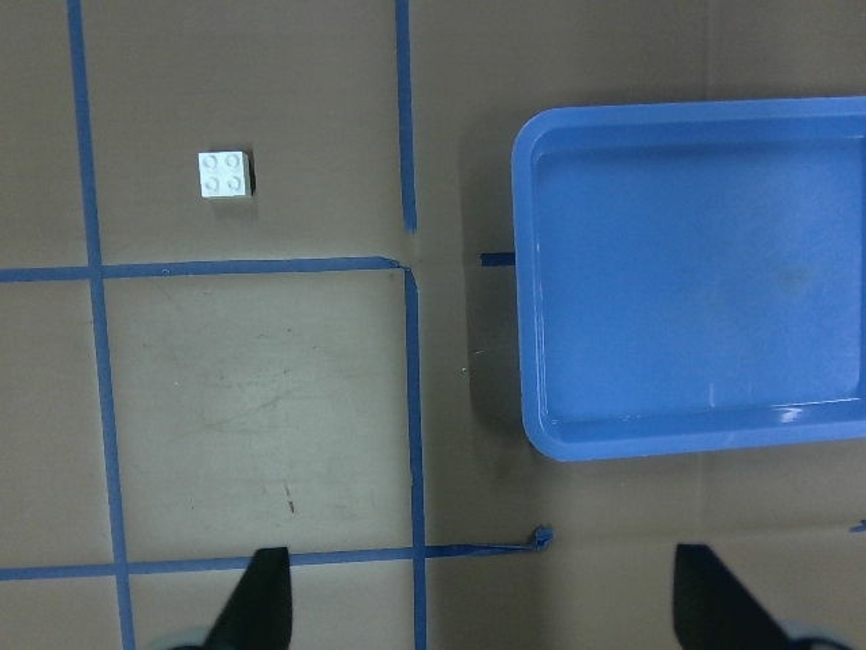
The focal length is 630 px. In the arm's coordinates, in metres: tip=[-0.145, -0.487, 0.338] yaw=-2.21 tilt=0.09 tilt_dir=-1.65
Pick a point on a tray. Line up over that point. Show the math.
Tray: at (690, 233)
Spot straight below the gripper: (423, 370)
Offset right in the image ≈ 0.216 m
Offset up in the image ≈ 0.106 m
Image right, in the arm's axes = (cos(yaw), sin(yaw)) = (cos(-2.21), sin(-2.21)) = (-0.597, -0.803)
Image up, in the arm's axes = (-sin(yaw), cos(yaw)) = (0.803, -0.597)
Move = offset right * image right + offset up * image up = 0.216 * (-0.597, -0.803) + 0.106 * (0.803, -0.597) = (-0.044, -0.237) m
New position = tip + move = (-0.145, -0.487) + (-0.044, -0.237) = (-0.189, -0.724) m
Distance to move = sqrt((-0.044)^2 + (-0.237)^2) = 0.241 m
Lined up already (within 0.02 m)? 0.241 >= 0.02, so no
